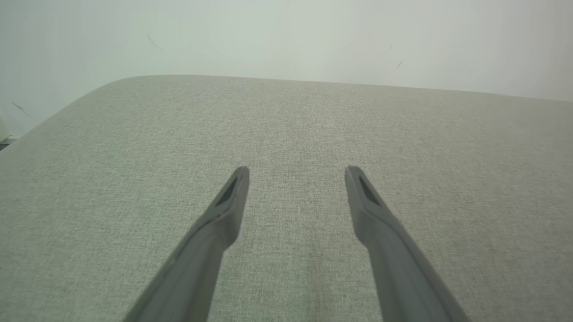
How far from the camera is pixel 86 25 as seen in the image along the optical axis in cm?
55.0

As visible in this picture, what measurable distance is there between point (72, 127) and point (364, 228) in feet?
1.181

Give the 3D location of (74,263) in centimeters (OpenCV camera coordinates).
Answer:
(-14.3, 6.9, 15.7)

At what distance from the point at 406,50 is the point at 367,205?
599 mm

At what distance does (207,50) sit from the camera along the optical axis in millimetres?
574

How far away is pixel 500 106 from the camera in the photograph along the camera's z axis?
0.356 m

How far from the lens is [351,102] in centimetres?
34.3

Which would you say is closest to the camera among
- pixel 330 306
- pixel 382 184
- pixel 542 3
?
pixel 330 306

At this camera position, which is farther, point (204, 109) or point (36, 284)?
point (204, 109)

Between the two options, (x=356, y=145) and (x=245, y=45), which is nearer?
(x=356, y=145)

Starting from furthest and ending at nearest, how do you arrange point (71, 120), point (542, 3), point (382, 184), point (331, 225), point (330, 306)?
point (542, 3), point (71, 120), point (382, 184), point (331, 225), point (330, 306)

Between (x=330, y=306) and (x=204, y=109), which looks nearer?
(x=330, y=306)

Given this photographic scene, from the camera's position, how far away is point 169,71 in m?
0.606

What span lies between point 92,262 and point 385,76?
2.086ft

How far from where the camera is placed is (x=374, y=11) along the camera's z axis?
50.9cm

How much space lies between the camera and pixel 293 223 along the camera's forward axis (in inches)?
7.11

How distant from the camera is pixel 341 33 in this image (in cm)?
53.9

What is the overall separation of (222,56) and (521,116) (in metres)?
0.593

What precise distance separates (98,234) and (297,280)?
0.483 ft

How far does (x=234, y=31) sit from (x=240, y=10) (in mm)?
46

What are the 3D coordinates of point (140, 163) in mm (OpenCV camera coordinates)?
(-137, 3, 227)

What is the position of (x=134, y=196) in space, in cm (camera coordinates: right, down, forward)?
(-12.5, 2.9, 19.7)

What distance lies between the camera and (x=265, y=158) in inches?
9.17
